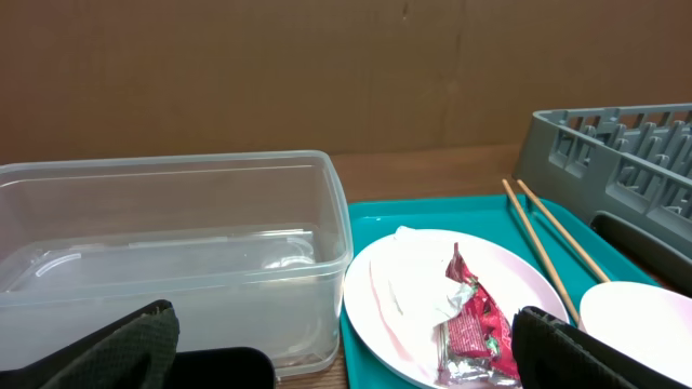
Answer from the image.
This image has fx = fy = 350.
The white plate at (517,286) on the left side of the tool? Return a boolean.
false
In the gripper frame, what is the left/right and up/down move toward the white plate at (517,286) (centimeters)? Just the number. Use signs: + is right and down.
(16.1, 15.0)
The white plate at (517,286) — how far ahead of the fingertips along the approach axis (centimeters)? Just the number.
18.8
